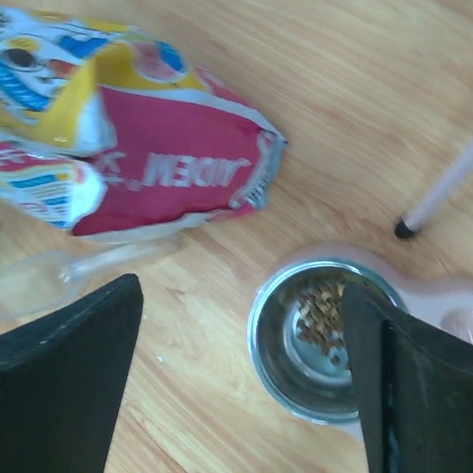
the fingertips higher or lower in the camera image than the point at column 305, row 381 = higher
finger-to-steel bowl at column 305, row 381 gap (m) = 0.26
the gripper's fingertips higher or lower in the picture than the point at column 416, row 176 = lower
